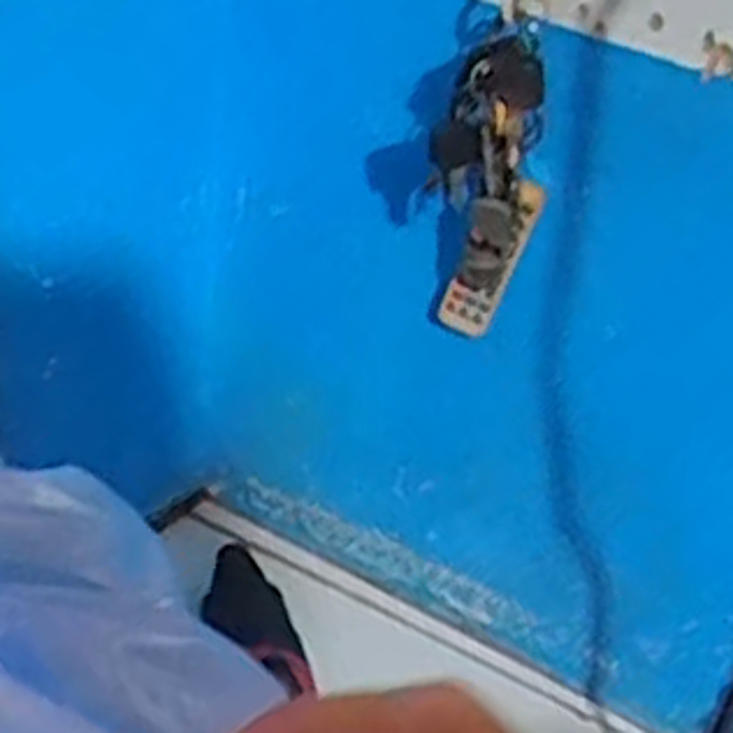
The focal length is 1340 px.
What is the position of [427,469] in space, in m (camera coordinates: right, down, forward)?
(0.039, 0.066, 0.852)

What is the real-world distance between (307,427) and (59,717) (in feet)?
2.15

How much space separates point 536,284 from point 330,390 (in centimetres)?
17.3

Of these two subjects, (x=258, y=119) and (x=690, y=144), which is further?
(x=258, y=119)

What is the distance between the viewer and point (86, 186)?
84.7cm

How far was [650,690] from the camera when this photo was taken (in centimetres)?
80.1

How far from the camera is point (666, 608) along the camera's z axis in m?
0.78

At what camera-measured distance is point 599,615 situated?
81.1cm

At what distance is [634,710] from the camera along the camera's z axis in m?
0.81

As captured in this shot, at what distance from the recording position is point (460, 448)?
2.730 ft

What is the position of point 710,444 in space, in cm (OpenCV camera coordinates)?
(18.3, 4.2, 71.7)

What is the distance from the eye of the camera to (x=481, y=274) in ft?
2.41

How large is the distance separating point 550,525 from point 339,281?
0.646 feet

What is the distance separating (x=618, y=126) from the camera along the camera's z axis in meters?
0.67

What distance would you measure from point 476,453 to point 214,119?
25.5 cm

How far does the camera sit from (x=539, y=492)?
808 millimetres

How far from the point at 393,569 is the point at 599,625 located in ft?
0.49

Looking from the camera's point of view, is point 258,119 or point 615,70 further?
point 258,119

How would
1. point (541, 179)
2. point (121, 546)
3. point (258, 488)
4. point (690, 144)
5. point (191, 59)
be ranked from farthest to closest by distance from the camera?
point (258, 488) → point (191, 59) → point (541, 179) → point (690, 144) → point (121, 546)

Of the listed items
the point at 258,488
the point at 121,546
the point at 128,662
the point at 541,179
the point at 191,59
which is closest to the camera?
the point at 128,662

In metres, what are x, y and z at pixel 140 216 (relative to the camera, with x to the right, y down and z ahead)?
(-0.143, -0.093, 0.850)

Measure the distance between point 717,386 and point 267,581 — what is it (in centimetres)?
30.4
